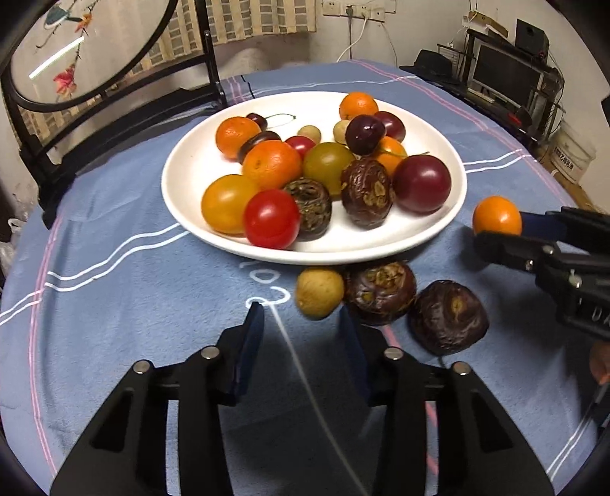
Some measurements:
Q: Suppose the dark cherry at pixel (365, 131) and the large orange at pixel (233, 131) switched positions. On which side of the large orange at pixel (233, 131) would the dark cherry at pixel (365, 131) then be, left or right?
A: left
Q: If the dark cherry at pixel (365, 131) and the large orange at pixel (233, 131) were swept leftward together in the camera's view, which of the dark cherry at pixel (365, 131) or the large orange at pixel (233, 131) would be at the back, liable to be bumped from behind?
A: the dark cherry
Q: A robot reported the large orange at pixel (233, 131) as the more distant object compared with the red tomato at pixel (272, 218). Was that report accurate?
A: yes
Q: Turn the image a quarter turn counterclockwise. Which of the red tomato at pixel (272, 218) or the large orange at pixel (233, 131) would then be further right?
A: the red tomato
